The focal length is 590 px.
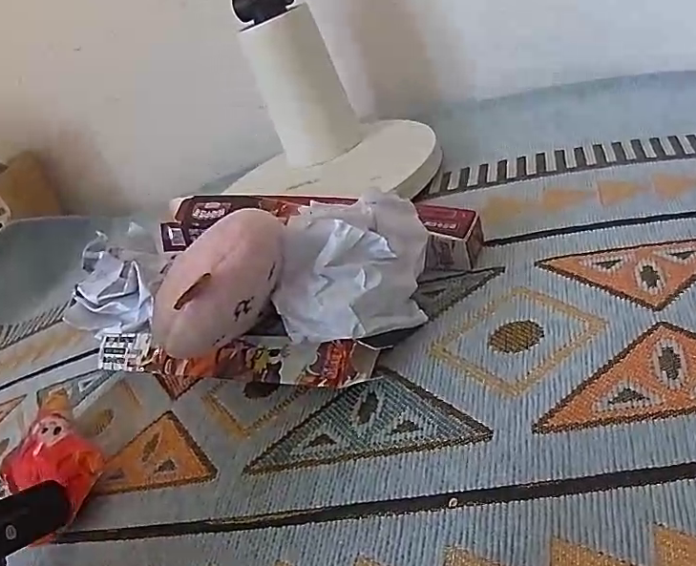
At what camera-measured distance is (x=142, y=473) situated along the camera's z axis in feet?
0.729

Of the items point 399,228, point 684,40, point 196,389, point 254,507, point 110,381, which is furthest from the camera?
point 684,40

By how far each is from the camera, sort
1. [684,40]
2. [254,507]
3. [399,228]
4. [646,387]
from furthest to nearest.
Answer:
[684,40], [399,228], [254,507], [646,387]

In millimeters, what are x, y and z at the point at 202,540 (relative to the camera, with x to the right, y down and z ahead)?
(-52, 82, 180)

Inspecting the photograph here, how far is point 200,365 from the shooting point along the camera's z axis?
237mm

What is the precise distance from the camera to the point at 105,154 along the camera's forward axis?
0.493m

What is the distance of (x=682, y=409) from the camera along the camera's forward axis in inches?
5.73

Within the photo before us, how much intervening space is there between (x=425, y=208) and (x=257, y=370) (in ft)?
0.323

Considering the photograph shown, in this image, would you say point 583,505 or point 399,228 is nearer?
point 583,505

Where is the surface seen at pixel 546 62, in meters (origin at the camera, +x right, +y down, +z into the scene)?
(0.127, -0.161, 0.379)

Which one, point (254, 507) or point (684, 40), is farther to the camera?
point (684, 40)

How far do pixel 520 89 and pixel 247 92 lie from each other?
0.656 feet

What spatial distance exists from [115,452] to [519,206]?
216 millimetres

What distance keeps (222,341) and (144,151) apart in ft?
1.168

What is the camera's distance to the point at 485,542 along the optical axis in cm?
13.8

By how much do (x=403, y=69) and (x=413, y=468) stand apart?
31.8cm

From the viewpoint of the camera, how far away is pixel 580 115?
34.1 cm

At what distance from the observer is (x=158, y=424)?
246 millimetres

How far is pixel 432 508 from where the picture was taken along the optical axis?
15.4 cm

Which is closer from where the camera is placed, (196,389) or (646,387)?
(646,387)

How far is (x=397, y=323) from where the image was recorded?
0.208 meters

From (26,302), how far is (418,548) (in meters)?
0.456

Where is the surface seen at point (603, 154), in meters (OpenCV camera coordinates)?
(0.129, -0.074, 0.289)
